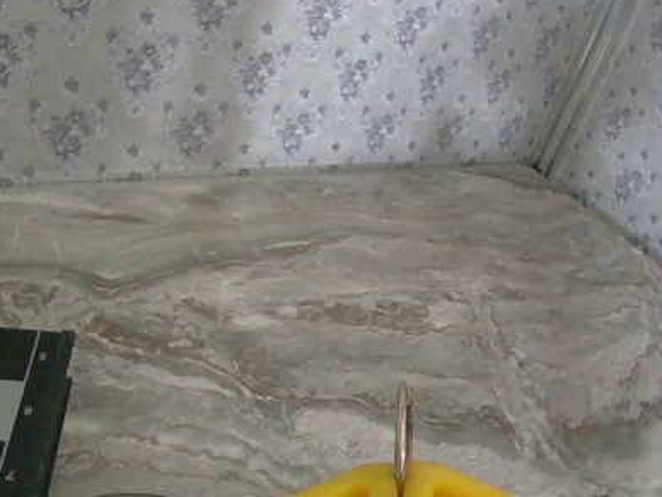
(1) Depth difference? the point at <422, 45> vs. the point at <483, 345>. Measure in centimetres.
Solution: About 19.2 centimetres.
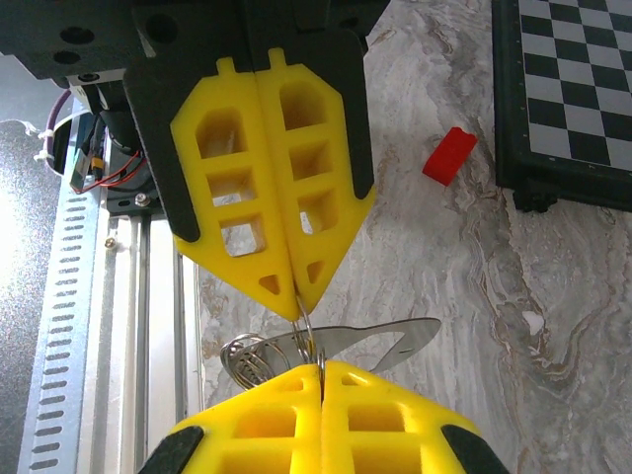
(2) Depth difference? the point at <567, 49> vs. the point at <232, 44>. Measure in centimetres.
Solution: About 38.7 centimetres.
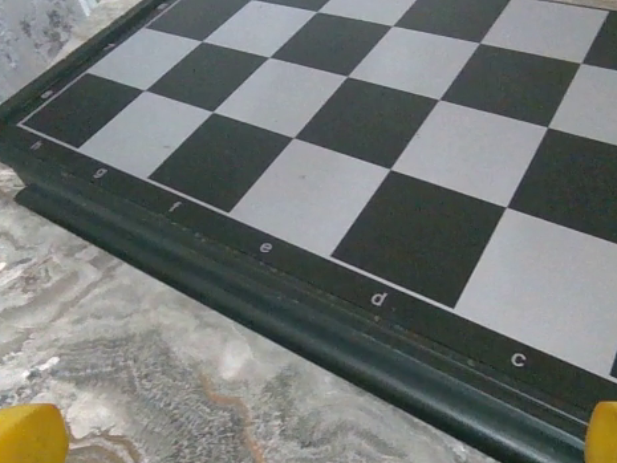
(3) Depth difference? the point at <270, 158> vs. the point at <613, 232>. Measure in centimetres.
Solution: About 4.2 centimetres.
